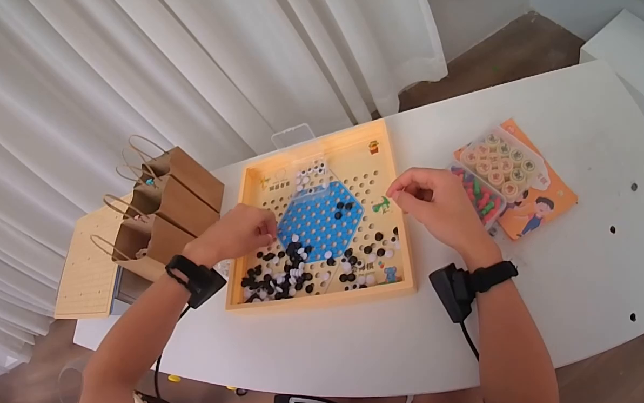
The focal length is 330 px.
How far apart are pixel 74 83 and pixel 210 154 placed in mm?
517

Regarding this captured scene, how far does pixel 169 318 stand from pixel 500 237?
1.522ft

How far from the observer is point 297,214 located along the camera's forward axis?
0.589m

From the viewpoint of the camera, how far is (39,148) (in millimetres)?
808

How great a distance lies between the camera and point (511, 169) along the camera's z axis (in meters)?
0.431

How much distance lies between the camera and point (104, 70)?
724 mm

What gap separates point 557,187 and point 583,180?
0.160ft

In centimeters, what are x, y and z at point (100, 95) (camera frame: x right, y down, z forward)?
(-66.8, -31.3, 80.2)

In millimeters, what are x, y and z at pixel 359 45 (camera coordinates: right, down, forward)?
(130, -496, 980)

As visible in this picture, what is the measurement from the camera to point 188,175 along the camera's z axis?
614 mm

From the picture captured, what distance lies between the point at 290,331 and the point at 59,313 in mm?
571

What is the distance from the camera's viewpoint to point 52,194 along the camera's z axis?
36.18 inches

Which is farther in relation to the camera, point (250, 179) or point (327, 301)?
point (250, 179)

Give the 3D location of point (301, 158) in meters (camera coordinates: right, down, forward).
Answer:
(-0.039, -0.082, 0.635)

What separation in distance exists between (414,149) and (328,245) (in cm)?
23.8

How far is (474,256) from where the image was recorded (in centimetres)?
34.9

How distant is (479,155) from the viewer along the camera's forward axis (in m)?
0.465

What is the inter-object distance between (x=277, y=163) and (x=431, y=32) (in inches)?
29.29

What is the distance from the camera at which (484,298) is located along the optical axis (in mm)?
332
